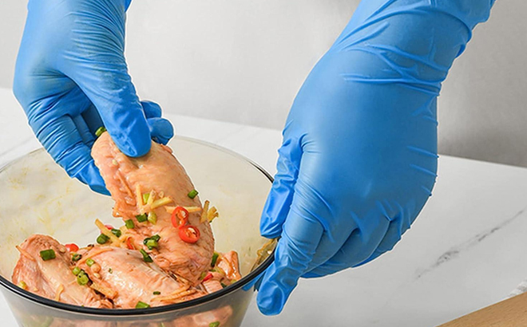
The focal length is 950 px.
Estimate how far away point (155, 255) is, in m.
0.573
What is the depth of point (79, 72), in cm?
57.1
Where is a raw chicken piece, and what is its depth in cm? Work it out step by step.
Pixel: (133, 206)
Edge pixels: (106, 132), (202, 271)
Apparent size = √((202 − 106)² + (271 − 132)²) = 169 px
Physical size ≈ 10.0 cm
Distance from the camera = focal length × physical size ÷ apparent size = 950 × 10.0 ÷ 169 = 56.2 cm
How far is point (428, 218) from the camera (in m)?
0.735
